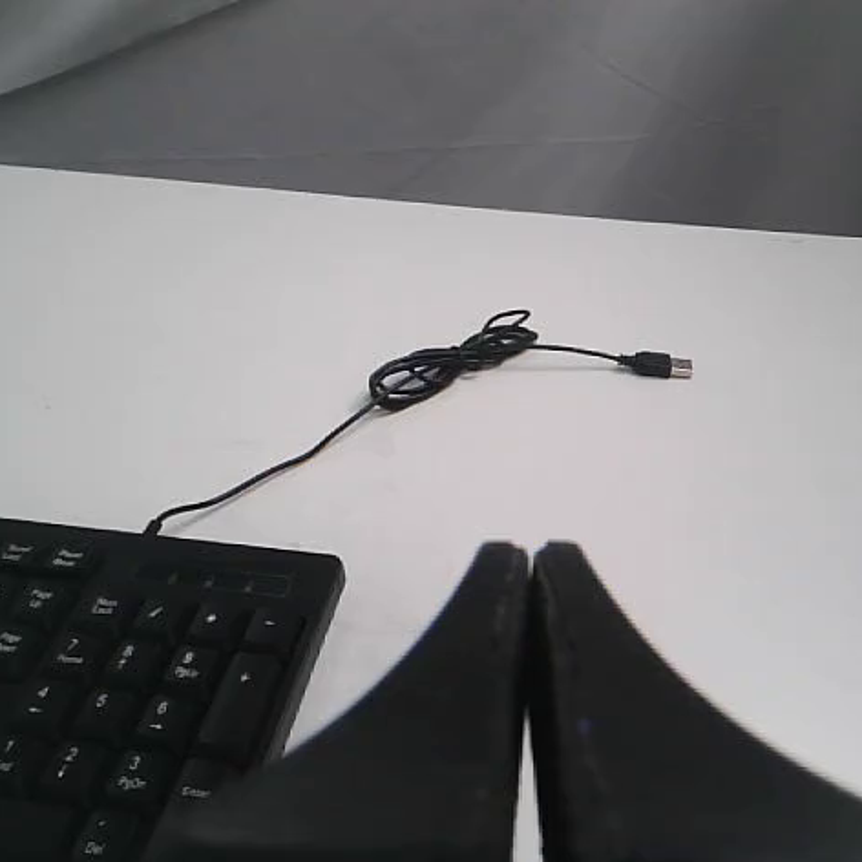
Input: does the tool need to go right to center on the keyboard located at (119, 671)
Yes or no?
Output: no
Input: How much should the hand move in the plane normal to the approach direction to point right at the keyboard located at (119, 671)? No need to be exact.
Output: left 13 cm, down 11 cm
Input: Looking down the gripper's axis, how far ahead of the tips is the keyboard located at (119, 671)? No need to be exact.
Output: 14 cm
